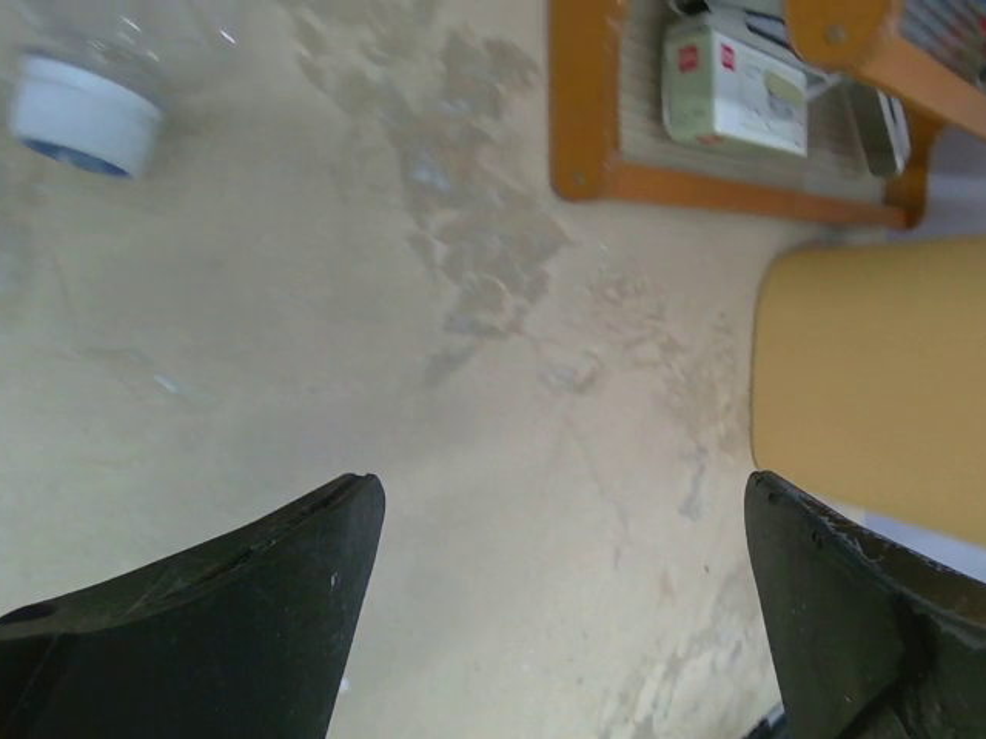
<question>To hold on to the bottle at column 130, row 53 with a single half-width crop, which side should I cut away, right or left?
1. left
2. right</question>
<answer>2</answer>
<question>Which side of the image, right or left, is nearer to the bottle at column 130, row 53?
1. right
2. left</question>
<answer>2</answer>
